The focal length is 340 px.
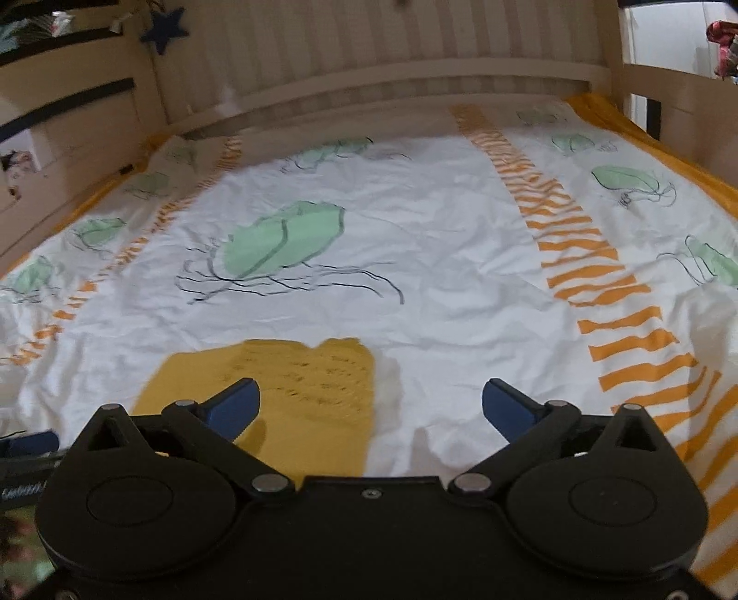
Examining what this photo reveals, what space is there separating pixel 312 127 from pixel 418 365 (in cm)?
109.0

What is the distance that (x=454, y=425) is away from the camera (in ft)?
0.699

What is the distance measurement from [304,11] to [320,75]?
0.943ft

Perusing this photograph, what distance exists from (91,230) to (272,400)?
88.2 cm

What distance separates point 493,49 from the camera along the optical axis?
92.9 cm

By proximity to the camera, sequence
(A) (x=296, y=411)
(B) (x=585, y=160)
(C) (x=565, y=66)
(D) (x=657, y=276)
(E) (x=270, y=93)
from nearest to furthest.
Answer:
(A) (x=296, y=411)
(D) (x=657, y=276)
(B) (x=585, y=160)
(C) (x=565, y=66)
(E) (x=270, y=93)

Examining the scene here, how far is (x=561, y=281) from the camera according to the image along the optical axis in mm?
315

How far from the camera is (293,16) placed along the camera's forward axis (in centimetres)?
93.4

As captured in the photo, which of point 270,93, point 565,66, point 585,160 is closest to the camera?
point 585,160

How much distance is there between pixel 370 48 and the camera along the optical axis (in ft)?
3.288

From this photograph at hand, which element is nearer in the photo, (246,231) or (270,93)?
(246,231)

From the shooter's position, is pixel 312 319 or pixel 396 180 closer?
pixel 312 319

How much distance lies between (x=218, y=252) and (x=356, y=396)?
1.423ft

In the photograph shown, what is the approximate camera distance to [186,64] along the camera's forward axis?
105.3 cm

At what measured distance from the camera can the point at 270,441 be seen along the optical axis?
19.3 centimetres

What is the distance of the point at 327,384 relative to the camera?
22.2 centimetres

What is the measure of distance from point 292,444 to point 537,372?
18.0 centimetres

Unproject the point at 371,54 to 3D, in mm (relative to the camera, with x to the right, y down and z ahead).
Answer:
(-5, -908, 1015)

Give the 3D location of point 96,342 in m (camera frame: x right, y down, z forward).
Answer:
(-0.401, 0.055, 0.378)

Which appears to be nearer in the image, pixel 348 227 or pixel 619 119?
pixel 348 227

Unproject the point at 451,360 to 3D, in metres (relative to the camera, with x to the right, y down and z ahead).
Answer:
(0.060, 0.043, 0.259)

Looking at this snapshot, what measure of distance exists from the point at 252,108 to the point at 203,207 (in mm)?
667

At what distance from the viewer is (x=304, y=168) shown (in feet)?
2.761
